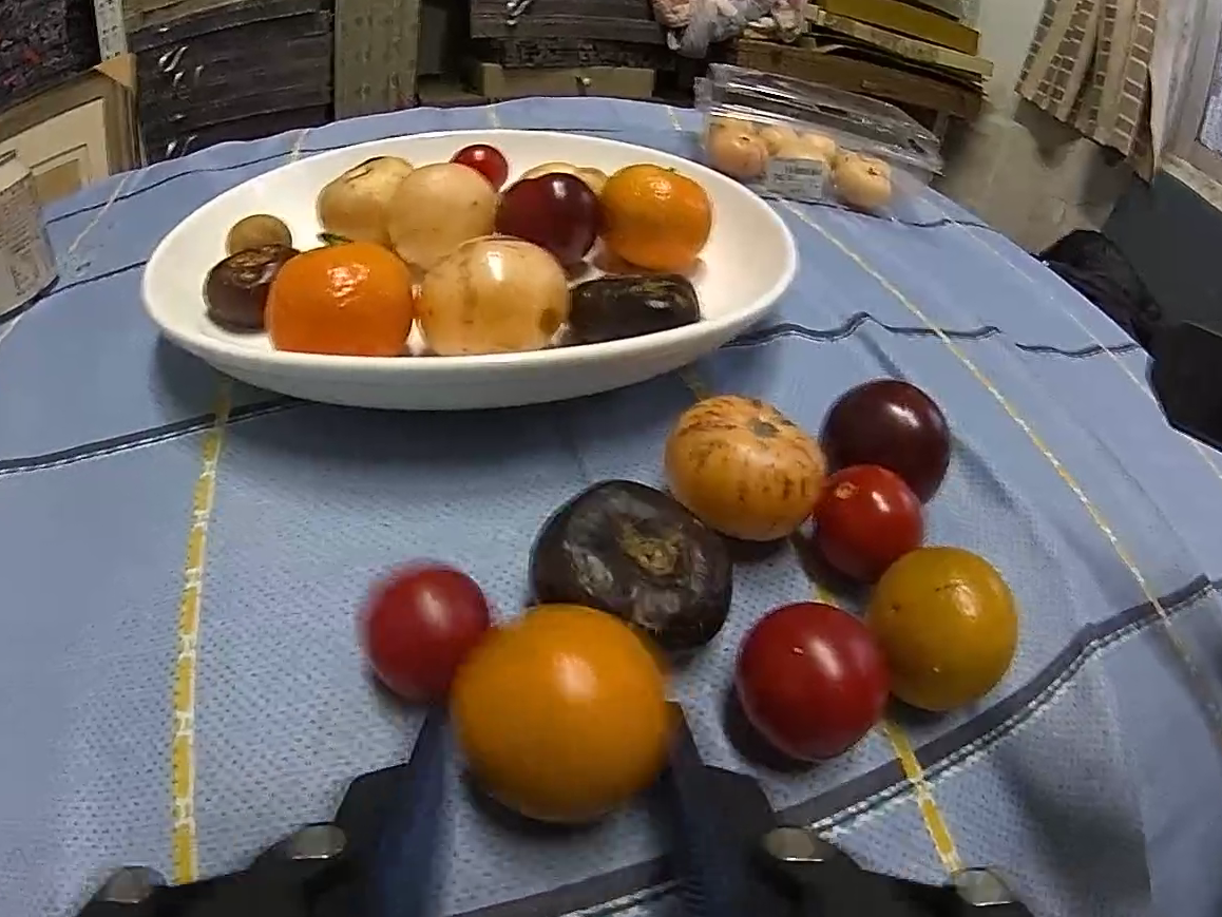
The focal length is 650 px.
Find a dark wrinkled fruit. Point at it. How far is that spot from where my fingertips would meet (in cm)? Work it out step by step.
Where the fingertips would meet: pixel (556, 725), depth ≈ 13.1 cm
Dark wrinkled fruit: pixel (631, 561), depth ≈ 13.3 cm
Ahead = object depth − fingertip depth = 13.3 − 13.1 = 0.2 cm
Right of the fingertips ≈ 1.5 cm
Down from the fingertips ≈ -3.4 cm
Straight-line distance = √(ahead² + right² + down²) = √(0.2² + 1.5² + (-3.4)²) = 3.7 cm
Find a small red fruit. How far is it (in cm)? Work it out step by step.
Position in the image: (428, 630)
Edges: (381, 685), (455, 568)
Apparent size = √((455 − 381)² + (685 − 568)²) = 138 px
Actual size ≈ 2.8 cm
Depth = focal length × actual size ÷ apparent size = 650 × 2.8 ÷ 138 = 13.2 cm
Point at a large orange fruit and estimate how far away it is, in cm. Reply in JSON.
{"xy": [560, 711], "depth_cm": 9.8}
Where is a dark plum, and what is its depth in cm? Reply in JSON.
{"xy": [884, 440], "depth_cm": 15.9}
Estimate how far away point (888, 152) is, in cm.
34.7
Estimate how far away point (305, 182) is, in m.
0.274
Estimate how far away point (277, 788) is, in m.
0.119
